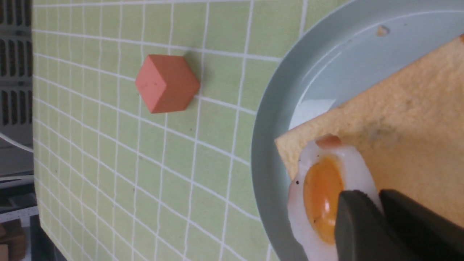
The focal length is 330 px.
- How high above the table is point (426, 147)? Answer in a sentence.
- It's 24mm up.
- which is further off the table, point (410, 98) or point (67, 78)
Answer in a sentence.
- Point (410, 98) is higher.
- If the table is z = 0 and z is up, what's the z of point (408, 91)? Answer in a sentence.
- Its height is 23mm.
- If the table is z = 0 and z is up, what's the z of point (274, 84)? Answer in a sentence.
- It's 18mm up.
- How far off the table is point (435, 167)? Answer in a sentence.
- Its height is 25mm.
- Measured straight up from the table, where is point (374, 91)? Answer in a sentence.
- Its height is 22mm.
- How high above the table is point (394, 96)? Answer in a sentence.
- It's 23mm up.
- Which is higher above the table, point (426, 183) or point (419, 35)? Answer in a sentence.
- Point (426, 183) is higher.
